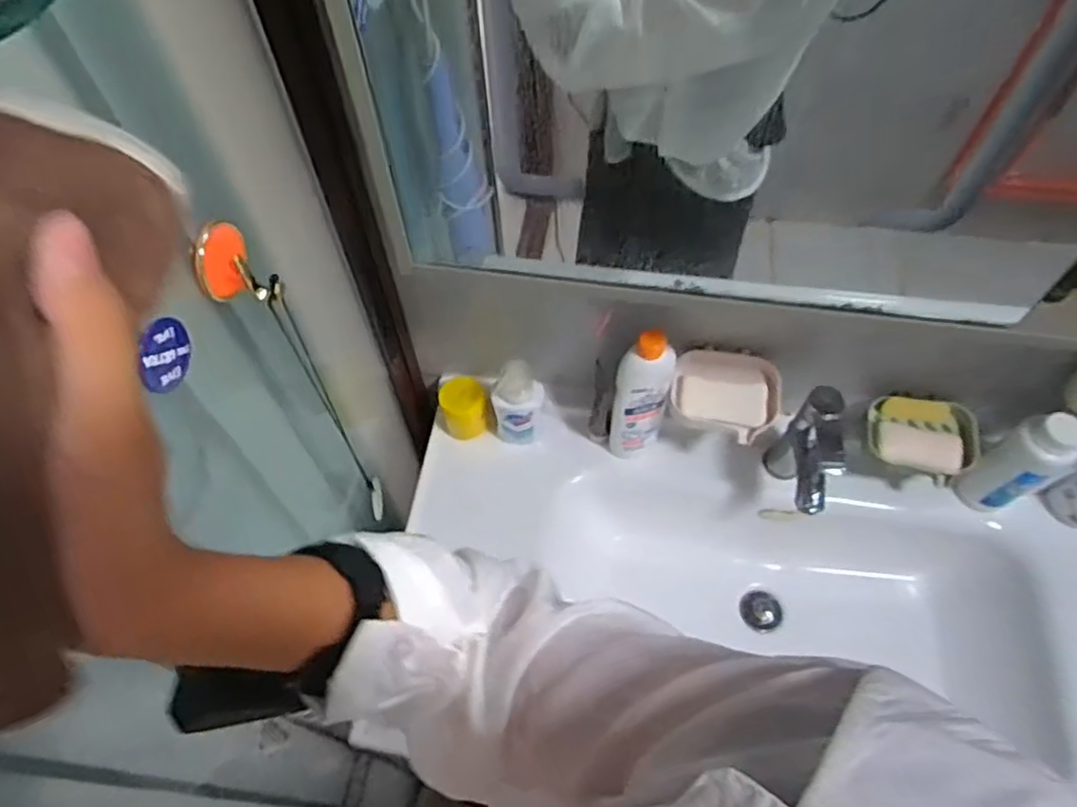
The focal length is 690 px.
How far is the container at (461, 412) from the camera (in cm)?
94.5
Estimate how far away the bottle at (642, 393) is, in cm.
86.9
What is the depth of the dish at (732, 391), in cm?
85.0
